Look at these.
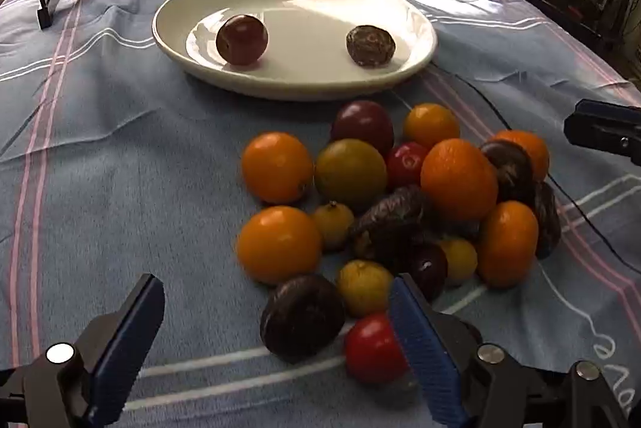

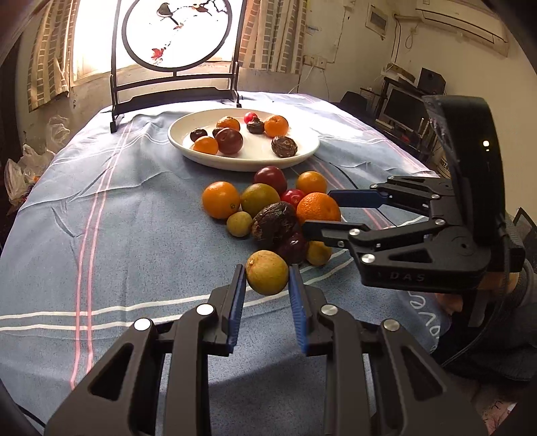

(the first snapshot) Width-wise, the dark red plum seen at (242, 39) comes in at 4.2 cm.
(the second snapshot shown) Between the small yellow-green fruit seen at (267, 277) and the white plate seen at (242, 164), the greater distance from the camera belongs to the white plate.
